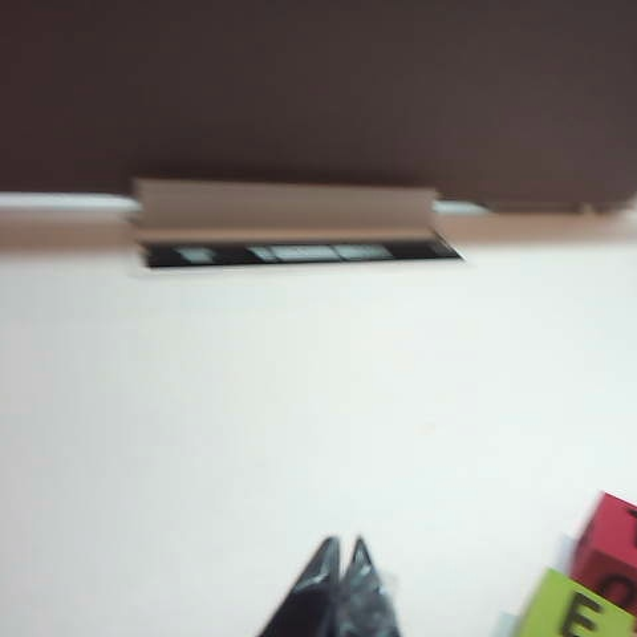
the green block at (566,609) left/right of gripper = right
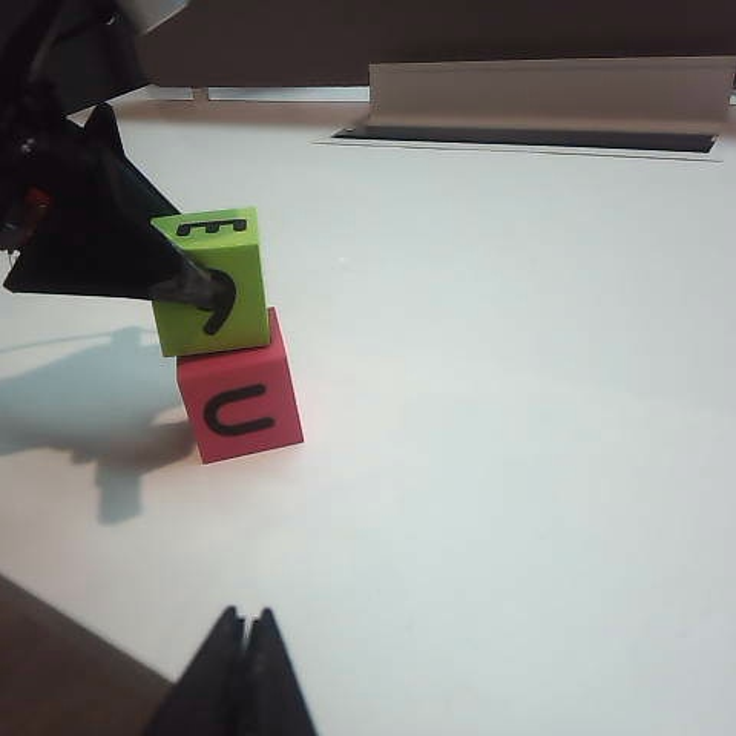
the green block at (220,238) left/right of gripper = left
